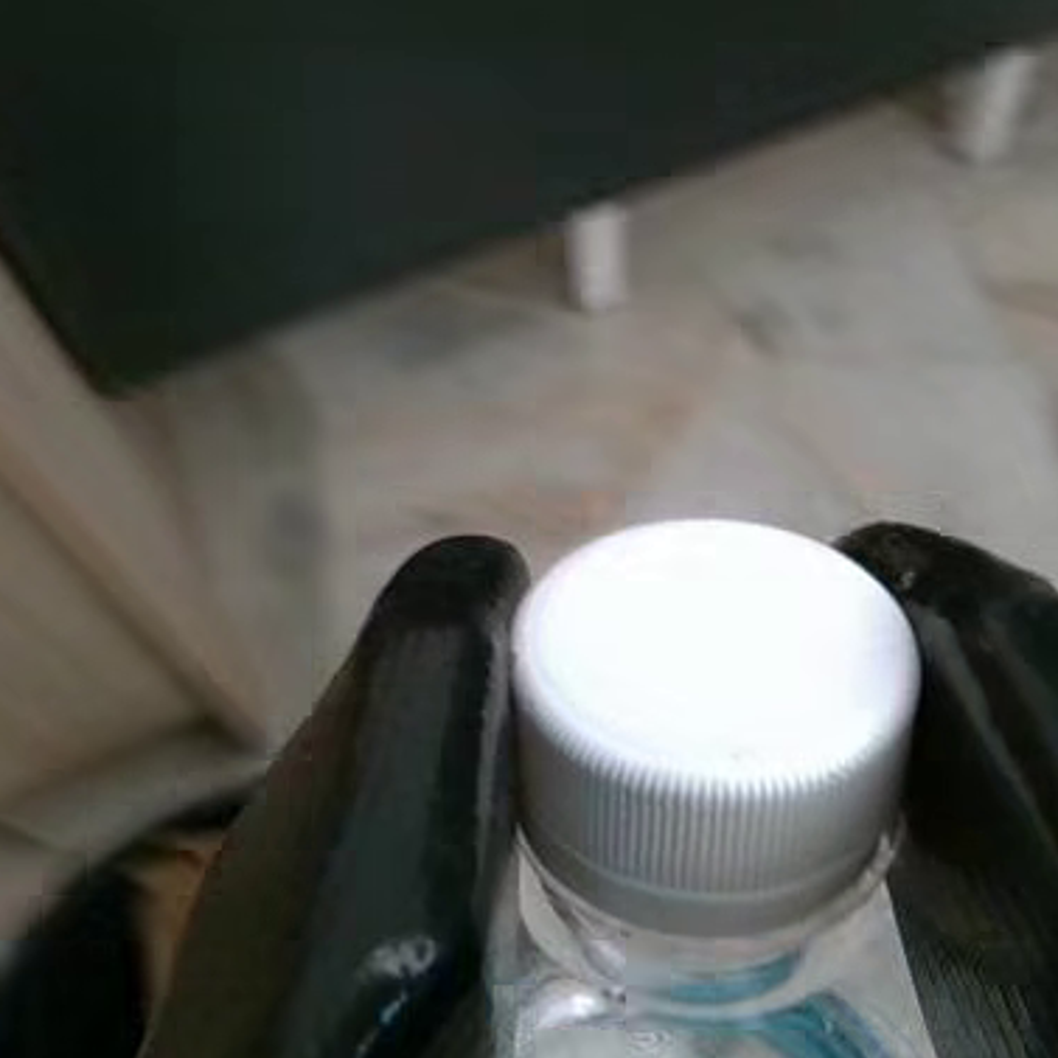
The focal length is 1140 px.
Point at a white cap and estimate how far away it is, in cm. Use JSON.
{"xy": [714, 677], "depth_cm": 7.6}
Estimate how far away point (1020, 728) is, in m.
0.065
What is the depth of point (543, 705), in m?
0.075
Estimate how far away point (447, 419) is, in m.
0.936
